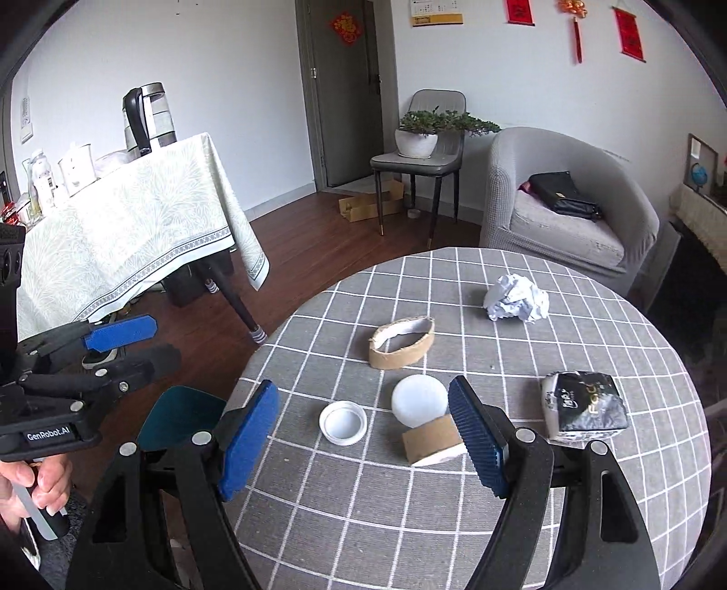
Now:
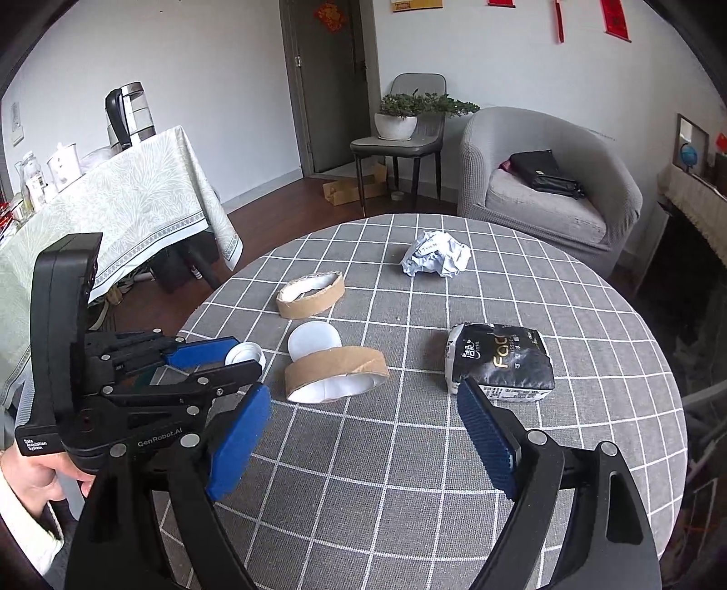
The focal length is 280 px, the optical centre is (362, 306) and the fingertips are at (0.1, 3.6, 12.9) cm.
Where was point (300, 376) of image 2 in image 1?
[427, 444]
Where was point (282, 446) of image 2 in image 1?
[405, 512]
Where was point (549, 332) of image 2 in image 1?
[612, 373]
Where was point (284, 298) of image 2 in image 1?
[378, 348]
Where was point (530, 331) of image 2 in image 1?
[606, 377]
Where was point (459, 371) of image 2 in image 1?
[563, 421]
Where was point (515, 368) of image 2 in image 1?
[602, 413]
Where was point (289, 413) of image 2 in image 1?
[406, 477]
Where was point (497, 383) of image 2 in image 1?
[591, 427]
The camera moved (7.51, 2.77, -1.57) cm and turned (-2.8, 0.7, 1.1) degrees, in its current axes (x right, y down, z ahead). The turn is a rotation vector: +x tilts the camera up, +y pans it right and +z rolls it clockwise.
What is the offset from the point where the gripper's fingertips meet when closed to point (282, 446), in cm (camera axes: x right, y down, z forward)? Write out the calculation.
In image 1: (405, 512)
Lens distortion: too large to triangulate
Estimated depth ≈ 15.2 cm
Right of the camera ≈ -5.0 cm
Down from the camera ≈ 8.7 cm
From the fingertips = (right, down, depth) − fingertips = (-5.0, 8.7, 15.2) − (0.1, 3.6, 12.9) = (-5.1, 5.1, 2.3) cm
Is that point where the fingertips would close? no
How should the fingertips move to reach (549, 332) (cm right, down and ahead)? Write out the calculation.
In image 1: (612, 373)
Lens distortion: too large to triangulate
Estimated depth ≈ 19.7 cm
Right of the camera ≈ 15.7 cm
Down from the camera ≈ 2.2 cm
From the fingertips = (right, down, depth) − fingertips = (15.7, 2.2, 19.7) − (0.1, 3.6, 12.9) = (15.6, -1.4, 6.8) cm
Is that point where the fingertips would close? no
